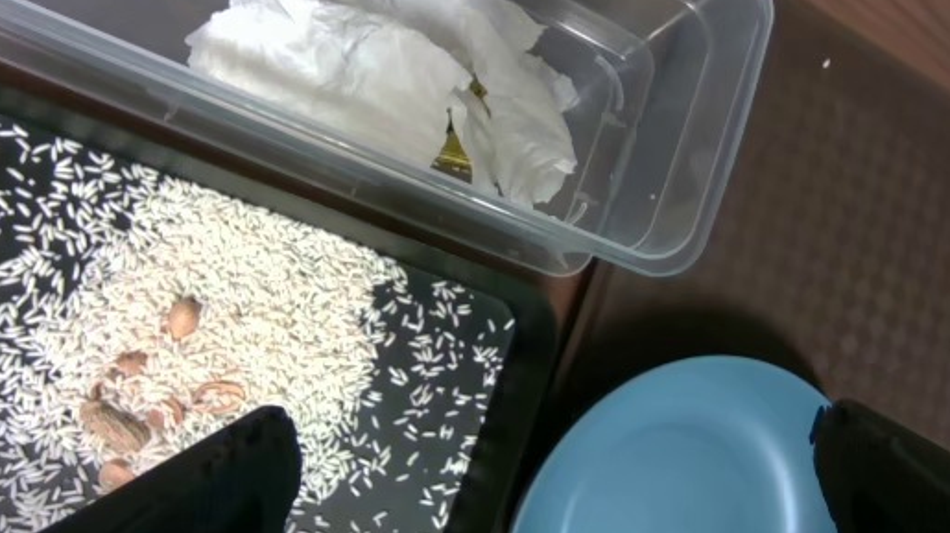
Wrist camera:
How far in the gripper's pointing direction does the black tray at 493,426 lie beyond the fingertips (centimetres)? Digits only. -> 14.9
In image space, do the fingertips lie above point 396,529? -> Yes.
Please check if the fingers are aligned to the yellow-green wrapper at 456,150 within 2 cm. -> No.
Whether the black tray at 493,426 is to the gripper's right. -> No.
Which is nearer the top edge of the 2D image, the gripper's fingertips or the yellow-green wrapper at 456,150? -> The yellow-green wrapper at 456,150.
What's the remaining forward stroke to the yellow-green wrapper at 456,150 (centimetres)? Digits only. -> 16.5
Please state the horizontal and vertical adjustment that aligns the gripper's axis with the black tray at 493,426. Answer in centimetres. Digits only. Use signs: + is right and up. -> [-2.9, -14.6]
